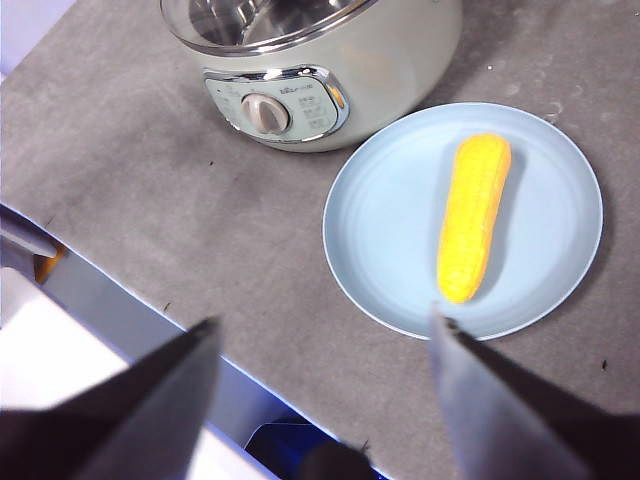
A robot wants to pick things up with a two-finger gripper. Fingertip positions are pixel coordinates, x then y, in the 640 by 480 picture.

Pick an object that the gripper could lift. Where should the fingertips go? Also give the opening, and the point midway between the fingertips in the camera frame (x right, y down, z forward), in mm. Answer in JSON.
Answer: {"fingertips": [[434, 221], [512, 230]], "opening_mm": 56, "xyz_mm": [109, -10, 342]}

